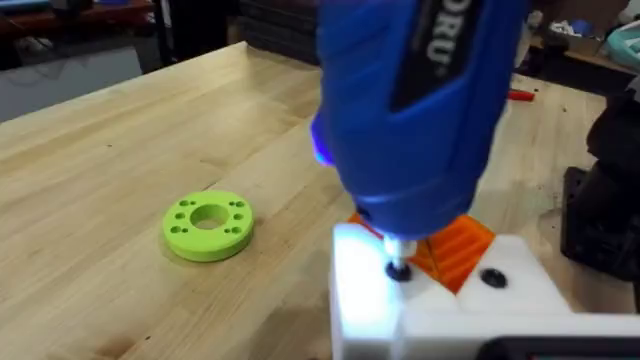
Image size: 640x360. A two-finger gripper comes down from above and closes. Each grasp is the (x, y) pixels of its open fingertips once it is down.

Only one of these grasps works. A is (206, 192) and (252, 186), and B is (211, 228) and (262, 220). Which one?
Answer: B

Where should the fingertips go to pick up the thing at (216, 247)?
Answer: [[212, 226], [253, 243]]

